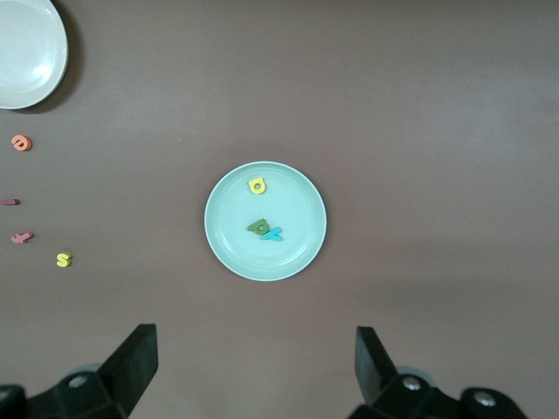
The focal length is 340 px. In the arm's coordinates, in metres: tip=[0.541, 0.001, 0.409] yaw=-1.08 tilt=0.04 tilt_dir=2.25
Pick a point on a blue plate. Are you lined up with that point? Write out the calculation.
Blue plate: at (290, 204)
Going straight down, the gripper lands at: (282, 216)
Error right in the picture ≈ 0.014 m
Error up in the picture ≈ 0.020 m
Picture right, in the arm's axes = (cos(yaw), sin(yaw)) = (cos(-1.08), sin(-1.08)) = (0.471, -0.882)
Picture up, in the arm's axes = (-sin(yaw), cos(yaw)) = (0.882, 0.471)
Move = error right × picture right + error up × picture up = 0.014 × (0.471, -0.882) + 0.020 × (0.882, 0.471) = (0.024, -0.003) m
Target = tip + move = (0.541, 0.001) + (0.024, -0.003) = (0.565, -0.002) m
Distance to move = √(0.024² + (-0.003)²) = 0.024 m
Lined up (within 0.02 m)? 0.024 ≥ 0.02, so no
